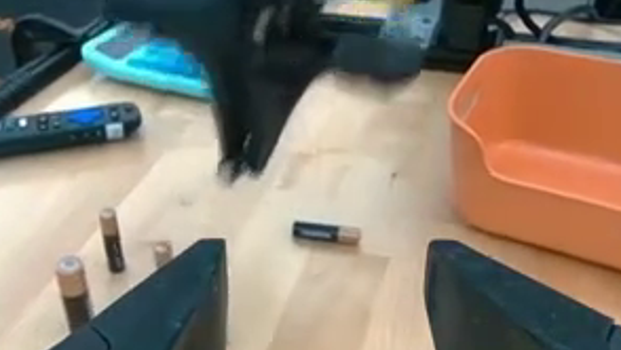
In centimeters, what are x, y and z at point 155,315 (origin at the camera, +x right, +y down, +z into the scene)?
(-1.8, 1.6, 7.7)

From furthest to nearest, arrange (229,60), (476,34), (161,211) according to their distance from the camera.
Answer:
(476,34) > (161,211) > (229,60)

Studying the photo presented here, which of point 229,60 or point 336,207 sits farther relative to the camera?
point 336,207

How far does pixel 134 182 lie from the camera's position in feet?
1.575

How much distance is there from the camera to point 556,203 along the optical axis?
392 mm

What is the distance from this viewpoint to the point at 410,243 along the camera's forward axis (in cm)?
42.8

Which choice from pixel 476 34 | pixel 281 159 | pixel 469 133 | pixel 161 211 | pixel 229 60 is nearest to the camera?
pixel 229 60

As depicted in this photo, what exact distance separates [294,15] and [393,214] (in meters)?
0.173

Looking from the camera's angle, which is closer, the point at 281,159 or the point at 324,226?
the point at 324,226

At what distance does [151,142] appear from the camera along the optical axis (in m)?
0.528

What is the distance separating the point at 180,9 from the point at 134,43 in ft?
1.146

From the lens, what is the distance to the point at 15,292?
38.4 centimetres

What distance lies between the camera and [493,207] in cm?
41.5

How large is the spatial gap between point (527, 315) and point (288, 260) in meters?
0.340

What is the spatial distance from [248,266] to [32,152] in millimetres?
214

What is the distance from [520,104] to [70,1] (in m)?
3.013

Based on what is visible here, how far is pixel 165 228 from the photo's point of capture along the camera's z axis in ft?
1.432

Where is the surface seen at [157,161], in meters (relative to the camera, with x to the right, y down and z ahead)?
(-0.114, -0.010, 0.504)

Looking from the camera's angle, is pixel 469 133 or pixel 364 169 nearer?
pixel 469 133

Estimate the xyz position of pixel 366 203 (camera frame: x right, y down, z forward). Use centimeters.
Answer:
(3.7, 1.9, 46.5)

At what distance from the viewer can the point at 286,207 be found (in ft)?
1.505

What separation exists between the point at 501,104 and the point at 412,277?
0.542 feet

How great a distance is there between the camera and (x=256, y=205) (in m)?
0.460
